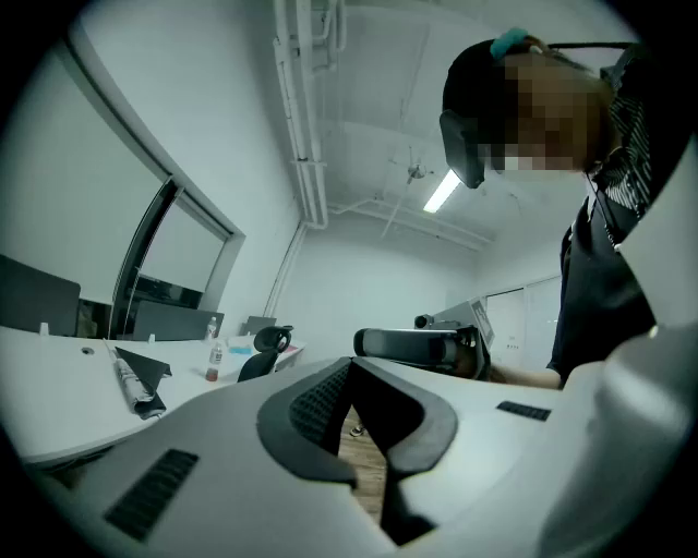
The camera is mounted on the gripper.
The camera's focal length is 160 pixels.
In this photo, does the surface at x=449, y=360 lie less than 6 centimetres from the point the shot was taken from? no
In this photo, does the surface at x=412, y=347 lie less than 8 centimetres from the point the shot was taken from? no
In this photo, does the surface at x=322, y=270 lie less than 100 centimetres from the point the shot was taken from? no
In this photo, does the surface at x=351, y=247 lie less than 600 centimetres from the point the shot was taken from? yes
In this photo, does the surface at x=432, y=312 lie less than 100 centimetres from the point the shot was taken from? no
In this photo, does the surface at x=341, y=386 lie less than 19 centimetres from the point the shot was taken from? yes
